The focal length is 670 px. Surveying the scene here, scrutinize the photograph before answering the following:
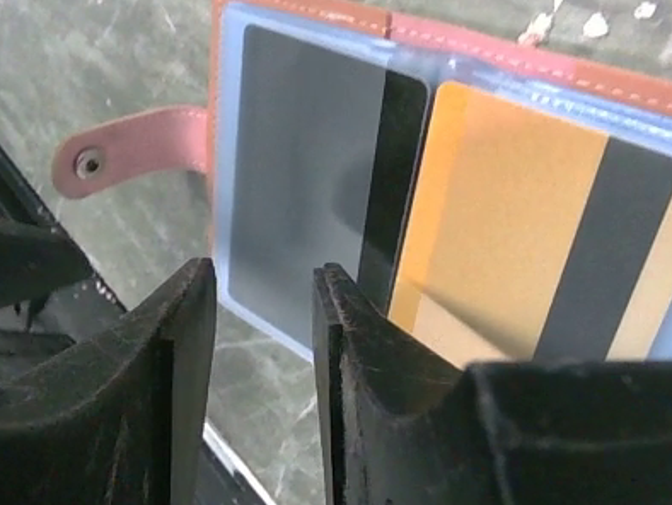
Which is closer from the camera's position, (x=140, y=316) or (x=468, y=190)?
(x=140, y=316)

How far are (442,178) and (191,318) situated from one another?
0.207 ft

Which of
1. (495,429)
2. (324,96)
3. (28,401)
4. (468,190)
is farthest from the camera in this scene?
(324,96)

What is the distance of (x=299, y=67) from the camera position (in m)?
0.166

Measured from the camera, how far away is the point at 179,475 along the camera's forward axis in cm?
10.4

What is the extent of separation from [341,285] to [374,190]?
0.041 metres

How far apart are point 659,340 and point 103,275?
0.223m

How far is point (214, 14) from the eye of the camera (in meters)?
0.186

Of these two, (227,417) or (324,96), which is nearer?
(324,96)

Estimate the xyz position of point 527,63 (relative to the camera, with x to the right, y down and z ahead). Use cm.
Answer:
(3.8, -3.7, 13.1)

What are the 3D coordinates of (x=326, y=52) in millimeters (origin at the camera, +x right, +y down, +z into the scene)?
(-2, -49, 159)

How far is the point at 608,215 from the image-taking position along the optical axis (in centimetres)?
12.5

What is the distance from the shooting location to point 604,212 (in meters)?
0.125

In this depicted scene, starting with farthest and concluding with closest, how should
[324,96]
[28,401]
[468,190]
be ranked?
[324,96], [468,190], [28,401]

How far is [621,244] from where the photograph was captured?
4.92 inches

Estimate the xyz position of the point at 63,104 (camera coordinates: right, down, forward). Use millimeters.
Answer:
(-110, -59, 259)

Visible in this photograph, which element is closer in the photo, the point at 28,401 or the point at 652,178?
the point at 28,401

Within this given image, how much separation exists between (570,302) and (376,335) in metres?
0.053

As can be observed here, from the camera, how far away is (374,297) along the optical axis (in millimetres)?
172

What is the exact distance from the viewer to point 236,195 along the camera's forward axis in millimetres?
201

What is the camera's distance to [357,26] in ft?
0.504

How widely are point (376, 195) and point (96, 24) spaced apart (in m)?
0.132

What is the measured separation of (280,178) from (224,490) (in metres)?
0.146
